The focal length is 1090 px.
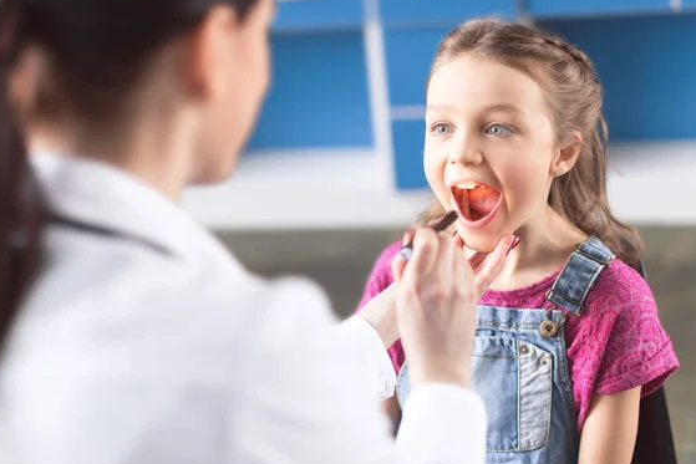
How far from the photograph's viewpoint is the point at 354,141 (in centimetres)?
384

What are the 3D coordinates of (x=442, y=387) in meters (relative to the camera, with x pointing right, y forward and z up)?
(0.08, 0.88, -0.13)

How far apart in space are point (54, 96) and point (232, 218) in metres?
2.92

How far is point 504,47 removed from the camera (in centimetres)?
128

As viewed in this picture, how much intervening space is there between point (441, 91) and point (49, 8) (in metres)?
0.70

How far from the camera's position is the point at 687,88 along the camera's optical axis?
348 cm

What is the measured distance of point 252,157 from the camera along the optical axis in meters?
3.91

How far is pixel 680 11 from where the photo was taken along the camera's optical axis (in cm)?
343

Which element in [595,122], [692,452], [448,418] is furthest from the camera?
[692,452]

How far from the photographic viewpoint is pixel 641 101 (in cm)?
354

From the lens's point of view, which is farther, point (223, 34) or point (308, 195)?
point (308, 195)

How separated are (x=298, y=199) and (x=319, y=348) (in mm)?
2853

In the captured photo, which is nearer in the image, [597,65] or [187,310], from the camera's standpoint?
[187,310]

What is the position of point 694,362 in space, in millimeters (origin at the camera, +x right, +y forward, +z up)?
(811, 2560, -306)

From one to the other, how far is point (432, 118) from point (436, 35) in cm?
203

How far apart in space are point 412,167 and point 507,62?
2.19 metres

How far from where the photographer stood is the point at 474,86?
4.18 feet

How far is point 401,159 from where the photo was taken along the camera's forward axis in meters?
3.47

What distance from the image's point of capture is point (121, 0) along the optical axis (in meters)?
0.67

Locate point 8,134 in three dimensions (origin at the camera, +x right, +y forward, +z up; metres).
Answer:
(-0.20, 0.65, 0.06)

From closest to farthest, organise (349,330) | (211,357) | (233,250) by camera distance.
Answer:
1. (211,357)
2. (349,330)
3. (233,250)

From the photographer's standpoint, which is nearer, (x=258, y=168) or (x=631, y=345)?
(x=631, y=345)

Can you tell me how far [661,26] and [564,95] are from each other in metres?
2.31
